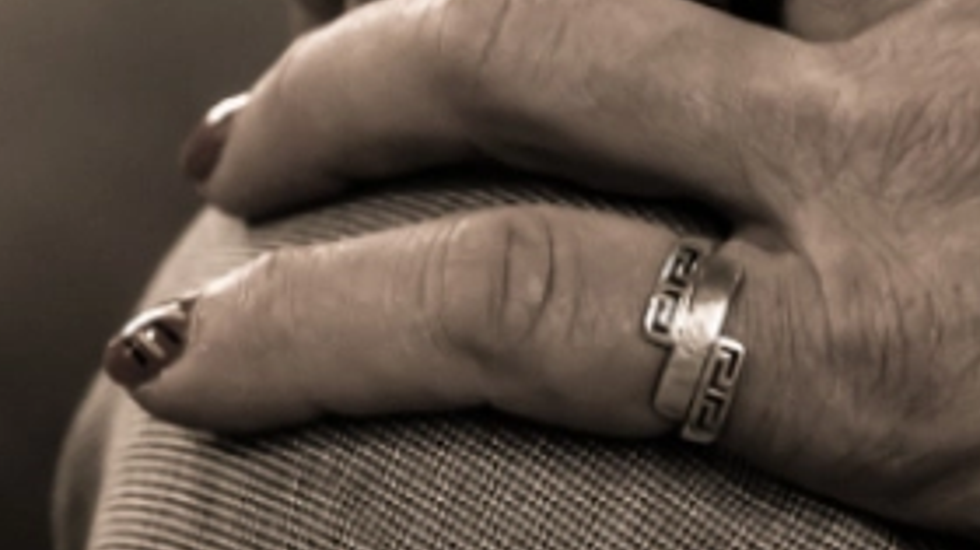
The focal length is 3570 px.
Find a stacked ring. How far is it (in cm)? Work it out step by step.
Position in the image: (694, 341)
Opposite edges: (694, 243), (698, 443)
Apparent size = √((698 - 694)² + (443 - 243)²) = 200 px
Actual size ≈ 1.8 cm
Depth = focal length × actual size / apparent size = 3570 × 1.8 / 200 = 32.1 cm
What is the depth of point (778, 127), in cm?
33.8
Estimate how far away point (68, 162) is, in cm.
48.1
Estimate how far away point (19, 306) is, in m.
0.47
